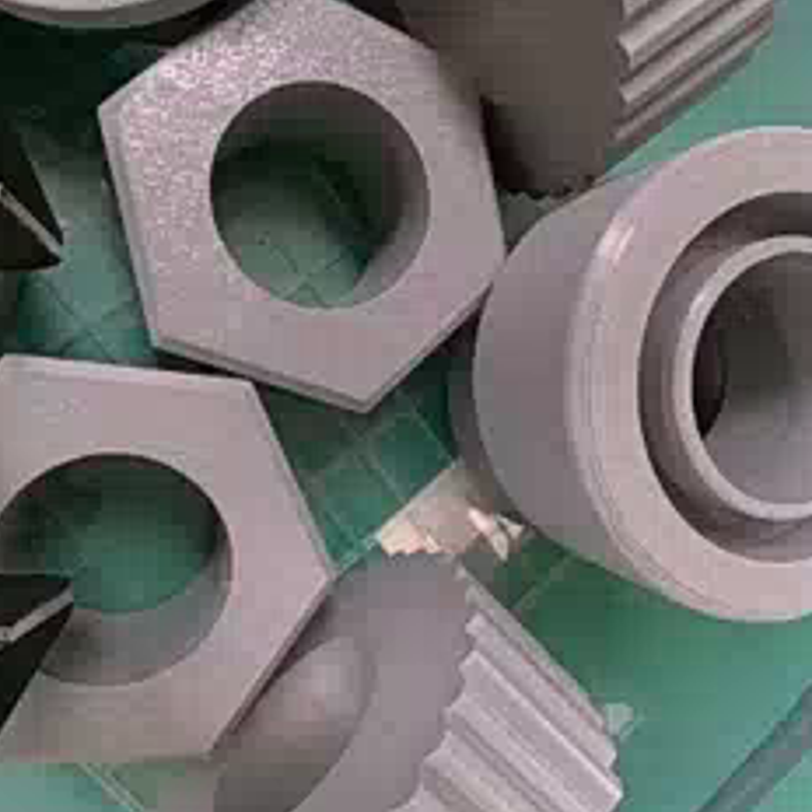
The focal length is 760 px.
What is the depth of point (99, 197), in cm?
21.9
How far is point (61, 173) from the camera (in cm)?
21.5
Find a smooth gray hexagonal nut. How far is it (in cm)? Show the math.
Pixel: (316, 106)
Opposite edges: (129, 246), (487, 163)
Size in pixels = sqrt((487 - 129)^2 + (246 - 163)^2) = 367 px
Actual size: about 9.4 cm
Distance = focal length * actual size / size in pixels = 760 * 9.4 / 367 = 19.5 cm
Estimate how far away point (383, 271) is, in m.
0.215
